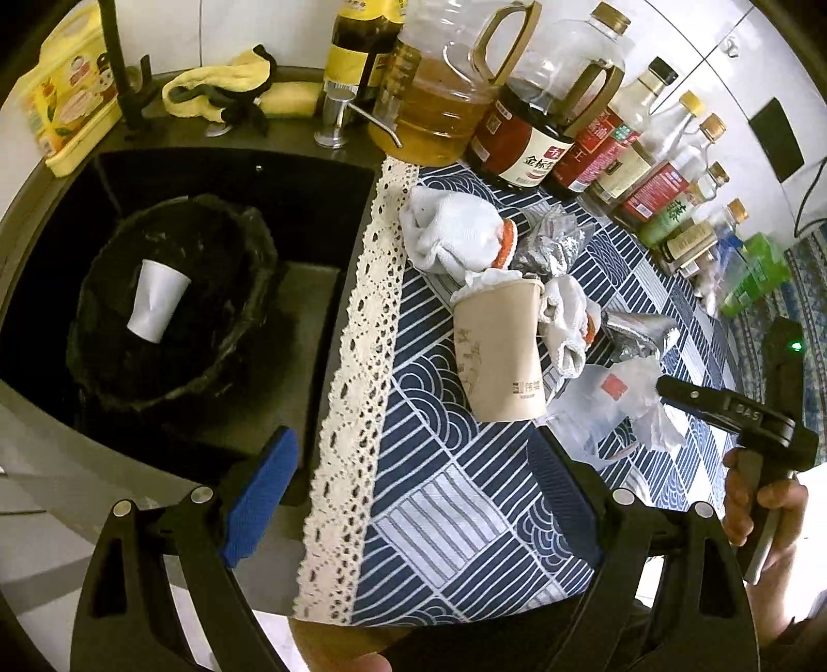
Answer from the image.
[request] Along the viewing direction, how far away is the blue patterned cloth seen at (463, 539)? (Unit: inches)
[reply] 7.7 inches or so.
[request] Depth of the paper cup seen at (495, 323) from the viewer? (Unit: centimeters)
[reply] Somewhere near 19.9 centimeters.
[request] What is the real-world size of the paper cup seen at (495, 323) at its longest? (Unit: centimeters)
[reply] That's around 8.7 centimeters.
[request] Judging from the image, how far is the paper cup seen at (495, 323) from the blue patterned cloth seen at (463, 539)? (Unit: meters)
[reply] roughly 0.154 meters
